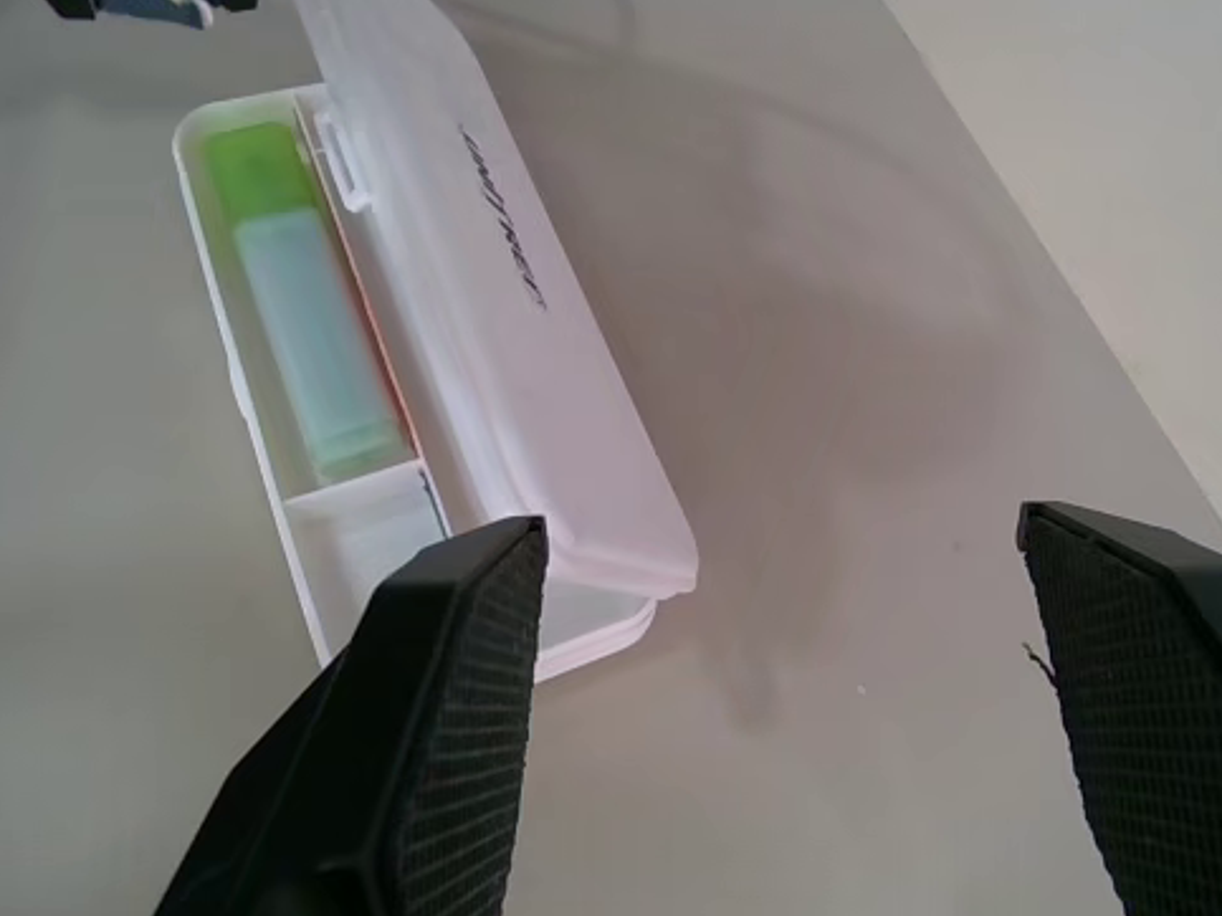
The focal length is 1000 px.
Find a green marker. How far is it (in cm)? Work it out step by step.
Pixel: (314, 327)
Edges: (261, 314), (347, 284)
Span in the image = sqrt((347 - 261)^2 + (314 - 284)^2) = 91 px
Physical span: about 2.7 cm
Depth = focal length * physical span / span in the image = 1000 * 2.7 / 91 = 29.7 cm
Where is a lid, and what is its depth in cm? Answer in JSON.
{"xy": [476, 330], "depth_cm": 20.1}
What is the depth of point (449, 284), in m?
0.204
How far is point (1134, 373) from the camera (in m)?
0.350
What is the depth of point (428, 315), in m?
0.205
